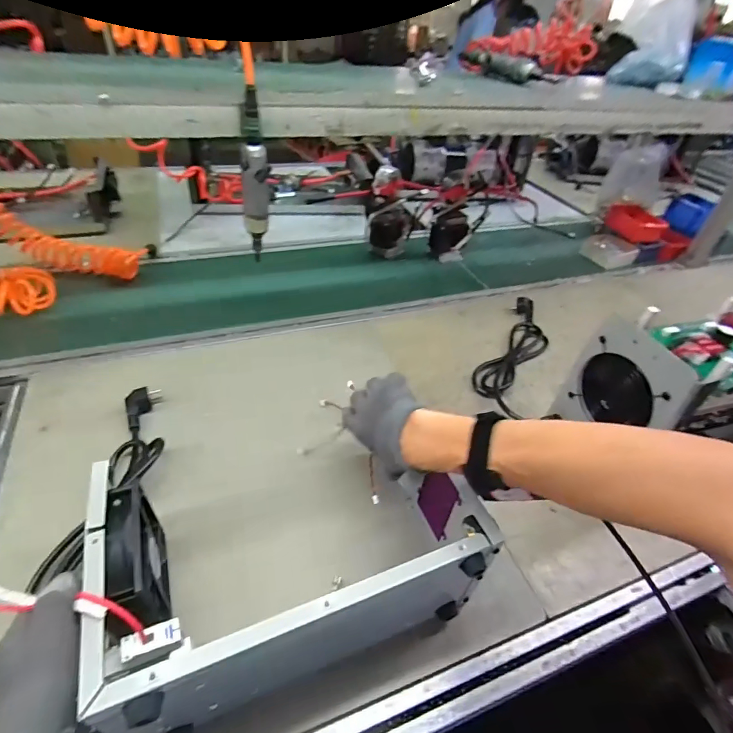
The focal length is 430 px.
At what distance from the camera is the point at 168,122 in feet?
1.98

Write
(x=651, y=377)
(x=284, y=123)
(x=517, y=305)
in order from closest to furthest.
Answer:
(x=651, y=377) < (x=284, y=123) < (x=517, y=305)

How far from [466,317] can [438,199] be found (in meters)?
0.33

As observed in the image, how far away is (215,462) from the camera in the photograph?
0.61m

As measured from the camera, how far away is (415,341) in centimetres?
86.7

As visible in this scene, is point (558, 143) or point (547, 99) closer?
point (547, 99)

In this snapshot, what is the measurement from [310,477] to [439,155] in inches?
47.16

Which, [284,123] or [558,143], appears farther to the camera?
[558,143]

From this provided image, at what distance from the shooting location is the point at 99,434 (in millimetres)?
643

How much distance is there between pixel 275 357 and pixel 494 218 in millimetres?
1010

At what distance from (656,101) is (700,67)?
0.702ft

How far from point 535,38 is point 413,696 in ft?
4.48

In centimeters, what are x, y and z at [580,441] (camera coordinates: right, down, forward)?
(15.9, 5.6, 31.8)

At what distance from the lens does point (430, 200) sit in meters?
1.08

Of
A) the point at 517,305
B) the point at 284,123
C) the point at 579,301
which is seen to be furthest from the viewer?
the point at 579,301

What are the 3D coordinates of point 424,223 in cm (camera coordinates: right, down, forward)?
(15.3, -37.7, 112.5)

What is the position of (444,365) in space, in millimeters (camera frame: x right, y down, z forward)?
(149, -2, 814)

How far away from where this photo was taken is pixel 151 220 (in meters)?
1.30

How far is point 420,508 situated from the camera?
1.887ft

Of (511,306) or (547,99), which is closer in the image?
(511,306)

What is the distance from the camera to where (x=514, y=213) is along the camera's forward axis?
4.639 feet

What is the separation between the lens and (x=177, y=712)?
381mm

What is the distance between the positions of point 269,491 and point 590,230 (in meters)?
1.32
